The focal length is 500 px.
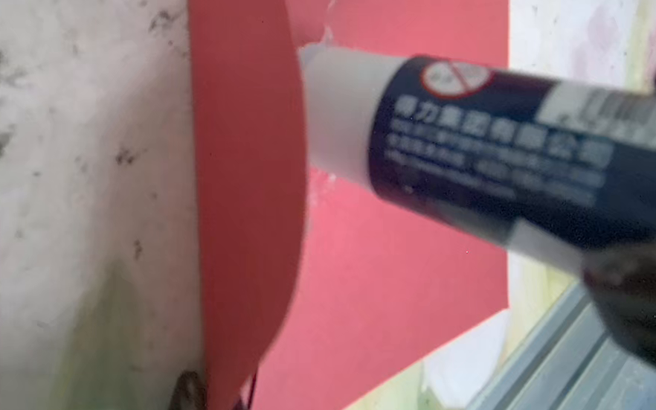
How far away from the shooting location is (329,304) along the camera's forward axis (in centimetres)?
12.6

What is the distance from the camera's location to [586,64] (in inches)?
8.26

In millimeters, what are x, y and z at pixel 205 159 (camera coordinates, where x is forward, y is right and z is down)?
(86, -22, -7)

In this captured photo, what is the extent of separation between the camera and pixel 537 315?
0.22 metres

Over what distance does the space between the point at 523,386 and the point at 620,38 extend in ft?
0.44

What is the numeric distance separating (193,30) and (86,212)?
3.4cm

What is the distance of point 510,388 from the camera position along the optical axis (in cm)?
21.3

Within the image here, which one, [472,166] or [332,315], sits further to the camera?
[332,315]

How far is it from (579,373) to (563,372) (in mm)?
16

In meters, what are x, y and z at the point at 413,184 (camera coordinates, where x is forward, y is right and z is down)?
(0.085, 0.012, -0.004)

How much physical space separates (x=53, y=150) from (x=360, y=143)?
50 mm

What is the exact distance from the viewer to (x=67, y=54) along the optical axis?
0.220 feet

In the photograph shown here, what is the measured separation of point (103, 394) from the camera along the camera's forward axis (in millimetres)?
86

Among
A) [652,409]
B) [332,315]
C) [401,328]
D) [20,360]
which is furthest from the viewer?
[652,409]

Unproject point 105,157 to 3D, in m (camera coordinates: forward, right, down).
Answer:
(0.076, -0.036, -0.007)

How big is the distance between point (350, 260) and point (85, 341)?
65 mm

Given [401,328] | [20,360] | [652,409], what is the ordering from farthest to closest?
[652,409], [401,328], [20,360]

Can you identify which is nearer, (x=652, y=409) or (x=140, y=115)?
(x=140, y=115)

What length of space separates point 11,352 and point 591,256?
0.264ft

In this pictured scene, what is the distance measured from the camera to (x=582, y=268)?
72 millimetres

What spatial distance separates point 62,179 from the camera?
0.07 meters

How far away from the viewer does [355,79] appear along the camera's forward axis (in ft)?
0.29

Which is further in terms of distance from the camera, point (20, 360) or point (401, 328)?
point (401, 328)
